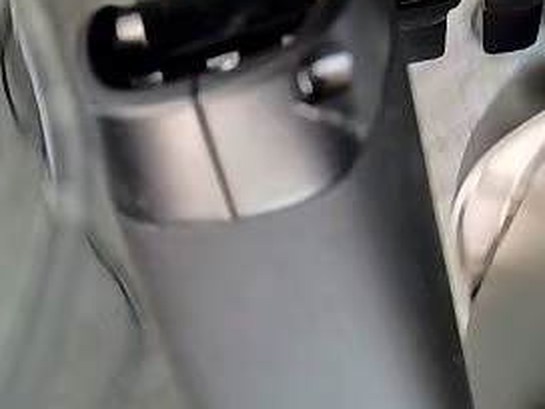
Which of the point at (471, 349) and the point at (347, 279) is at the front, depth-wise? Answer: The point at (347, 279).
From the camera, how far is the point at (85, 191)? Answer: Around 68.4 cm.
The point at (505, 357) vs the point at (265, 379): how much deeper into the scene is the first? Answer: Around 4.1 cm.
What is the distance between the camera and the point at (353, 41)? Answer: Around 4.5 cm.
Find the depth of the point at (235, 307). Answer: Around 5.3 cm.
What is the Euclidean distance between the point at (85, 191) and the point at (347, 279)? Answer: Around 67.1 cm.
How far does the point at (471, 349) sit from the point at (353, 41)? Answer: Around 7.3 cm.
